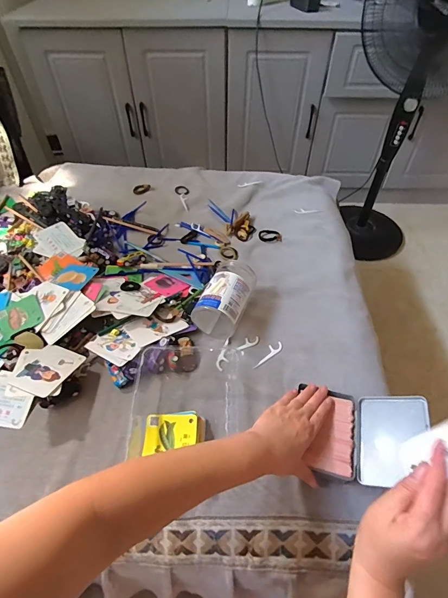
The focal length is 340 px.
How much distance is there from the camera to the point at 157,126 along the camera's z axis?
1470mm

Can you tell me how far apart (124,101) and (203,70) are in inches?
13.63

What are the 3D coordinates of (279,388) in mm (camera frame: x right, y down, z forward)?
(92, 149, 569)

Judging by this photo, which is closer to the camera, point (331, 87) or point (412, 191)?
point (331, 87)

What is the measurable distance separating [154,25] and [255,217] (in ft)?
2.82

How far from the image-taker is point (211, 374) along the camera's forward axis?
58.9cm

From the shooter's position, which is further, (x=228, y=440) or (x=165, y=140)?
(x=165, y=140)

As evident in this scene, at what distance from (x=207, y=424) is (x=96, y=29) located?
1.42m

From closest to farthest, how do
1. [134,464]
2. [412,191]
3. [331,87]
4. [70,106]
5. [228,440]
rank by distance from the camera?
[134,464], [228,440], [331,87], [70,106], [412,191]

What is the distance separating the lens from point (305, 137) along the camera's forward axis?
1.46 meters

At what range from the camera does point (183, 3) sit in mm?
1314

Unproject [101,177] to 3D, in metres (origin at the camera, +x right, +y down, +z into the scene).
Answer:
(-0.366, -0.364, 1.026)

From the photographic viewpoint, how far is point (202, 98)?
1376 mm

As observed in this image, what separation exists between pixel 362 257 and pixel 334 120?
57.8 cm

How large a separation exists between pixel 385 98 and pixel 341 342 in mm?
1165

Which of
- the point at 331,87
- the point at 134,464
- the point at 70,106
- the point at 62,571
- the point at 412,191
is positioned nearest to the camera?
the point at 62,571

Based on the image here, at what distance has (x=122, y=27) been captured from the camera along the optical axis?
4.023ft

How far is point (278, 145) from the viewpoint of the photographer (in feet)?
4.90

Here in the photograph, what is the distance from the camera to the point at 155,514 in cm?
30.9

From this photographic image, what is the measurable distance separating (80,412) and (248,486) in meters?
0.29

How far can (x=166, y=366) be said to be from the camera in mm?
591

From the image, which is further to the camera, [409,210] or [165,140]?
[409,210]

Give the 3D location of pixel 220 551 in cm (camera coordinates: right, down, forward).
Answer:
(-0.5, 34.2, 46.5)
